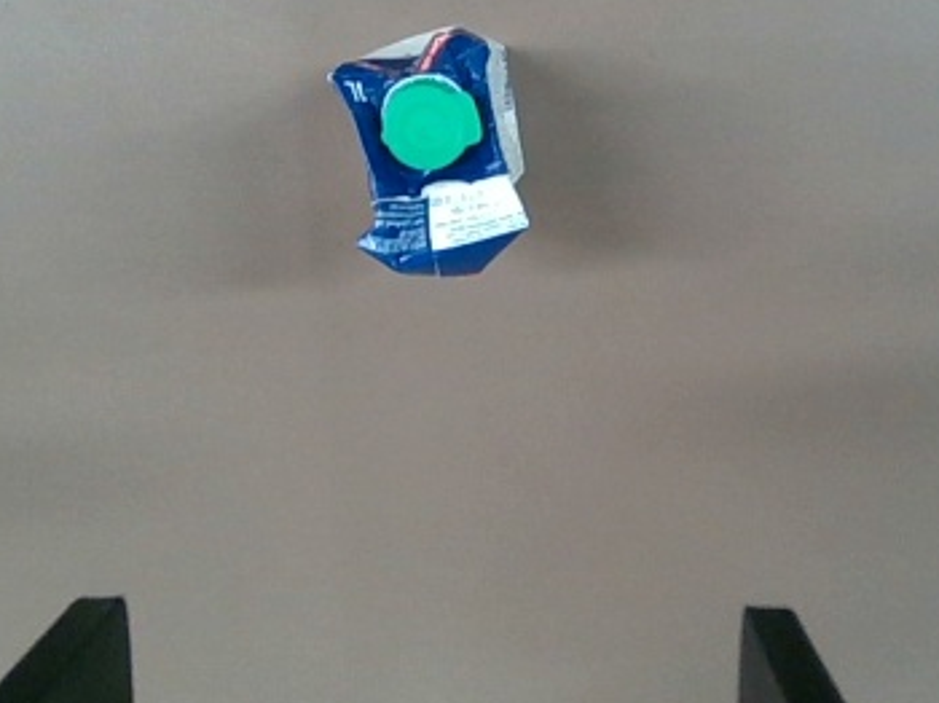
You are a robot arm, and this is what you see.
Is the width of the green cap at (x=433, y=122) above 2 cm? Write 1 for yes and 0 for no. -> 1
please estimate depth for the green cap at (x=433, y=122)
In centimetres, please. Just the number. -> 36.5
